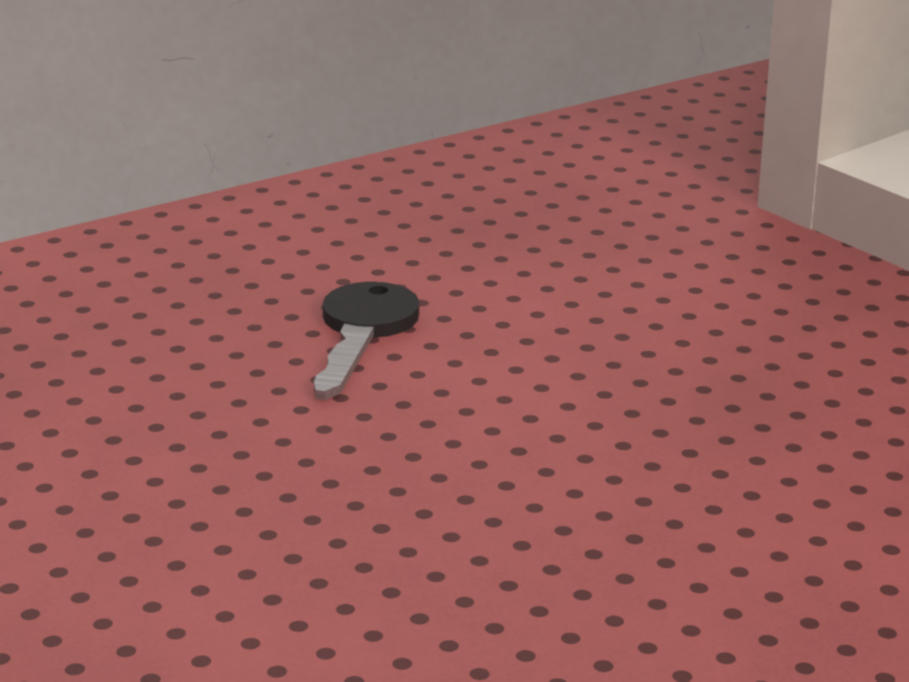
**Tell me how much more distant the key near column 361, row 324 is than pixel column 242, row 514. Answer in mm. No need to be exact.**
56 millimeters

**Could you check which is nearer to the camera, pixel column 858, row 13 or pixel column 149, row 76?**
pixel column 858, row 13

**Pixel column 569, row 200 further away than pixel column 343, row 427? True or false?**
true

